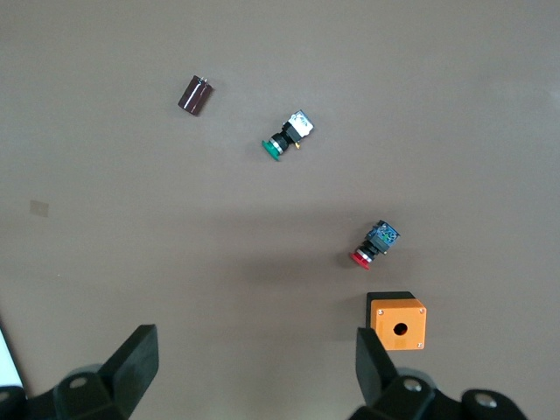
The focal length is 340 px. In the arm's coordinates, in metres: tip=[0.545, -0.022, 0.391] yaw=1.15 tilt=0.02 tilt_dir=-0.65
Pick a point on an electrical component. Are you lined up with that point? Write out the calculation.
Electrical component: at (298, 126)
Where the gripper would land: (274, 214)
Gap right in the picture ≈ 0.038 m
Gap up in the picture ≈ 0.138 m
Picture right, in the arm's axes = (cos(yaw), sin(yaw)) = (cos(1.15), sin(1.15)) = (0.408, 0.913)
Picture up, in the arm's axes = (-sin(yaw), cos(yaw)) = (-0.913, 0.408)
Move = gap right × picture right + gap up × picture up = 0.038 × (0.408, 0.913) + 0.138 × (-0.913, 0.408) = (-0.110, 0.091) m
New position = tip + move = (0.545, -0.022) + (-0.110, 0.091) = (0.435, 0.069) m
Distance to move = √((-0.110)² + 0.091²) = 0.143 m
Lined up (within 0.02 m)? 0.143 ≥ 0.02, so no
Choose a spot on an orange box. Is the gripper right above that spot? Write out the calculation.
Orange box: at (395, 314)
Where the gripper would land: (274, 214)
Gap right in the picture ≈ 0.186 m
Gap up in the picture ≈ -0.149 m
Picture right, in the arm's axes = (cos(yaw), sin(yaw)) = (cos(1.15), sin(1.15)) = (0.408, 0.913)
Picture up, in the arm's axes = (-sin(yaw), cos(yaw)) = (-0.913, 0.408)
Move = gap right × picture right + gap up × picture up = 0.186 × (0.408, 0.913) + (-0.149) × (-0.913, 0.408) = (0.212, 0.109) m
New position = tip + move = (0.545, -0.022) + (0.212, 0.109) = (0.757, 0.087) m
Distance to move = √(0.212² + 0.109²) = 0.238 m
Lined up (within 0.02 m)? 0.238 ≥ 0.02, so no
